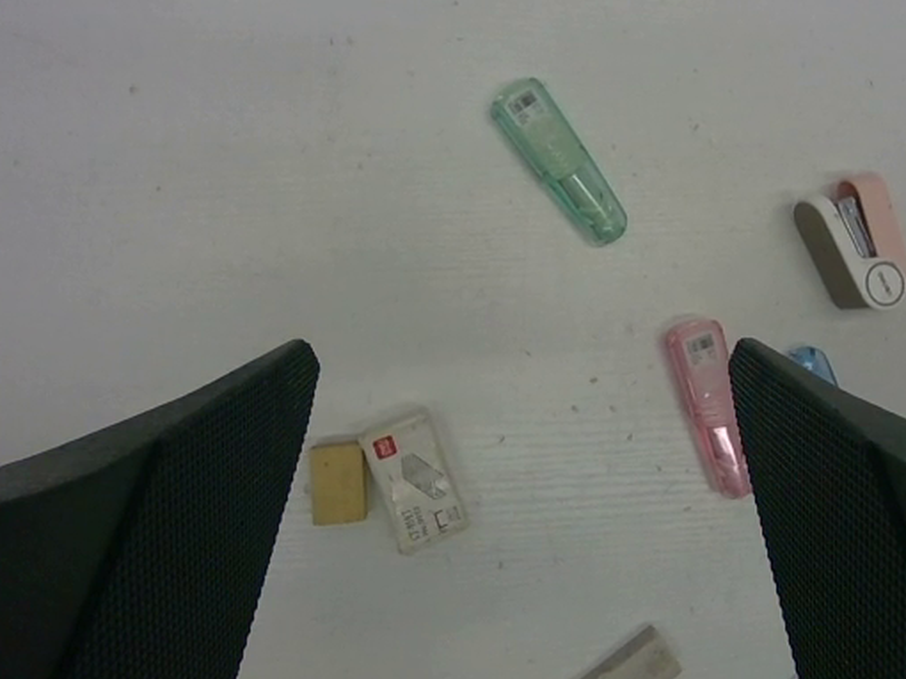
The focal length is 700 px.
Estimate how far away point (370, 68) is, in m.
0.317
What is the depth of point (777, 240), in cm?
34.5
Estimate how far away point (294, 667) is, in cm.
29.1
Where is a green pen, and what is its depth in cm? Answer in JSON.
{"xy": [524, 109], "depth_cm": 31.4}
